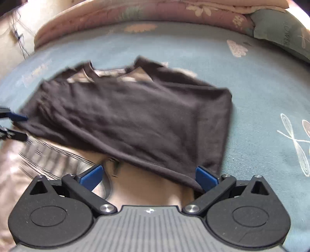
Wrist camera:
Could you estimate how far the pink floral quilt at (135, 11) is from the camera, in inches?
About 21.1in.
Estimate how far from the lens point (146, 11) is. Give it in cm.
Depth: 52.3cm.
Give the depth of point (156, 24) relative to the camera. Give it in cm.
About 51.0cm.
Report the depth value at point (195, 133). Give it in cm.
About 17.9cm.
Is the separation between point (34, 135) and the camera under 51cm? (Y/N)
Y
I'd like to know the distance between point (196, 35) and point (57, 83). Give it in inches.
Somewhere around 18.1in.
